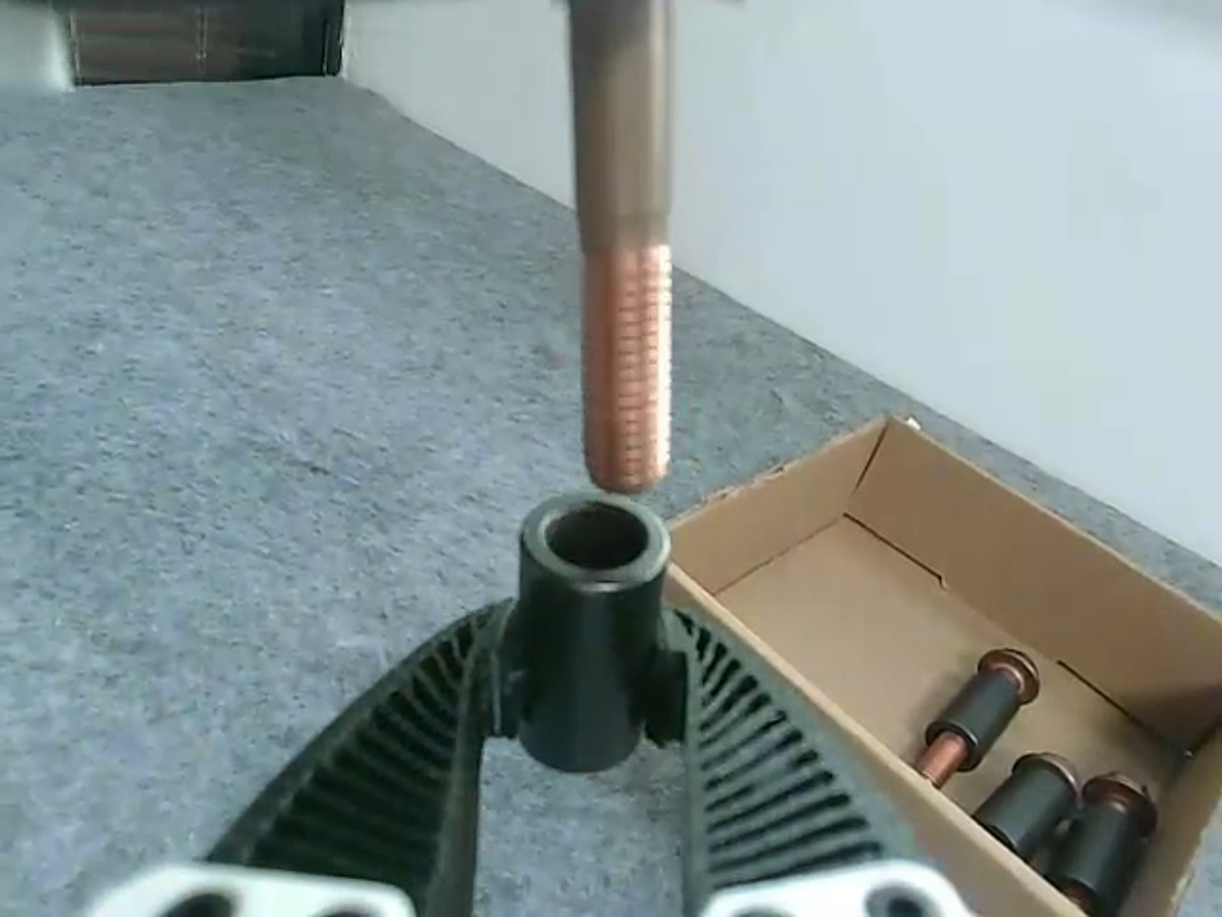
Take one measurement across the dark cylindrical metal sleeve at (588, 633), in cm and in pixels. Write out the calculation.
True size ≈ 2.1 cm
Opposite edges: (508, 624), (658, 641)
Apparent size = sqrt((658 - 508)^2 + (641 - 624)^2) = 151 px
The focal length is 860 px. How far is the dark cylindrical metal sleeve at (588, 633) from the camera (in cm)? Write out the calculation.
Distance from the camera = focal length * true size / apparent size = 860 * 2.1 / 151 = 12.0 cm
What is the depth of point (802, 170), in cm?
49.1
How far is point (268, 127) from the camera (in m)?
0.593
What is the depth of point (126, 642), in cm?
24.5
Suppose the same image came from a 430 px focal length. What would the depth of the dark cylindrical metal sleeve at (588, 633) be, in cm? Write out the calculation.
Distance from the camera = focal length * true size / apparent size = 430 * 2.1 / 151 = 6.0 cm
